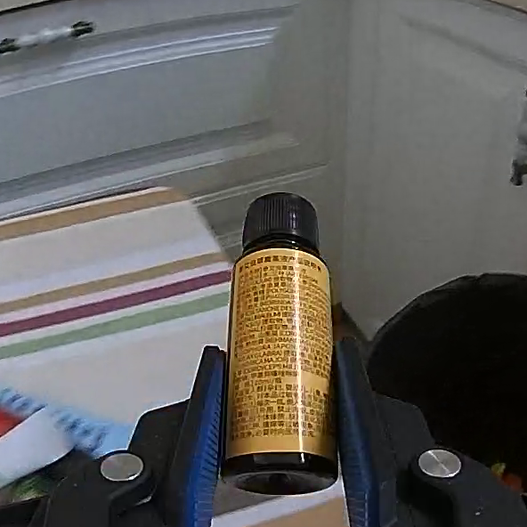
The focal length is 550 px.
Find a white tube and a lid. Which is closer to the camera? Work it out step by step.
White tube: pixel (36, 442), depth ≈ 19.7 cm
Lid: pixel (287, 217), depth ≈ 13.3 cm
Depths: 13.3 < 19.7
Answer: lid
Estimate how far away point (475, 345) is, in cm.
43.8
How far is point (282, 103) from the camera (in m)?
0.782
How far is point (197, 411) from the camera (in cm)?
9.2
